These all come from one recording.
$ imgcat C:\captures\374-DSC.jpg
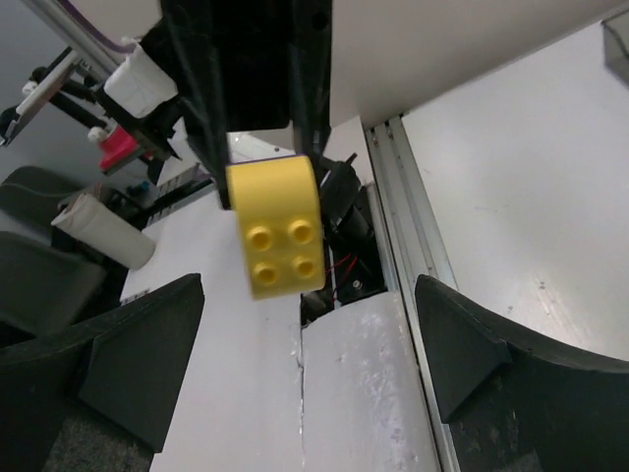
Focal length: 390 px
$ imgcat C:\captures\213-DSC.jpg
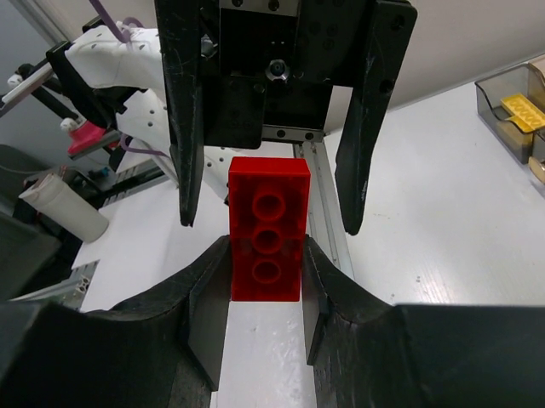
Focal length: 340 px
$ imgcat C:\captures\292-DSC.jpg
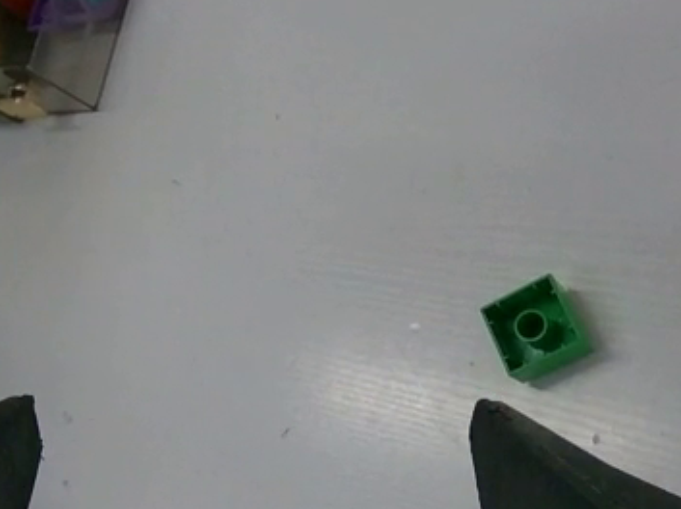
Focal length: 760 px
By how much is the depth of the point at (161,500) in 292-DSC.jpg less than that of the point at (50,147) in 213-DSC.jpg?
215.6 cm
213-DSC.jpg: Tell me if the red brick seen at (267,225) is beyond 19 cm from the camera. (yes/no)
No
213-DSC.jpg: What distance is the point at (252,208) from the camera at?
13.3 cm
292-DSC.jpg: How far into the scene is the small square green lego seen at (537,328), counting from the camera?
31.0 cm
